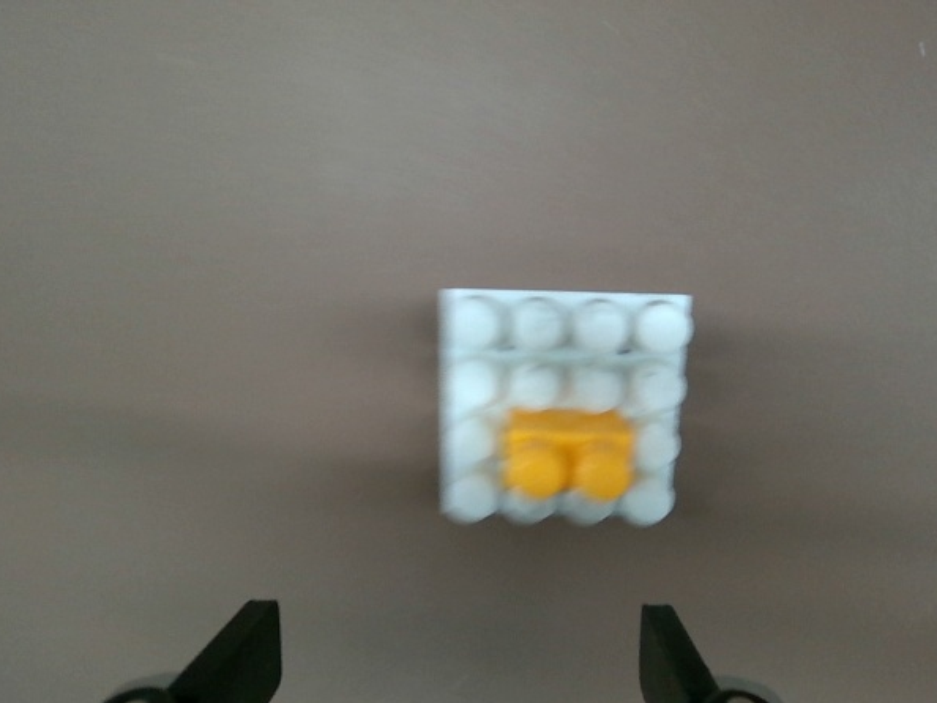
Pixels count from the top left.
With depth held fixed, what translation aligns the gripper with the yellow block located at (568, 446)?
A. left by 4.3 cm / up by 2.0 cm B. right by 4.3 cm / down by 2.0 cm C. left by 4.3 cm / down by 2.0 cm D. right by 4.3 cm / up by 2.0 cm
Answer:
D.
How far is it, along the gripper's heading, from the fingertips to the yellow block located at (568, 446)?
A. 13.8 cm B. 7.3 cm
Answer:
A.
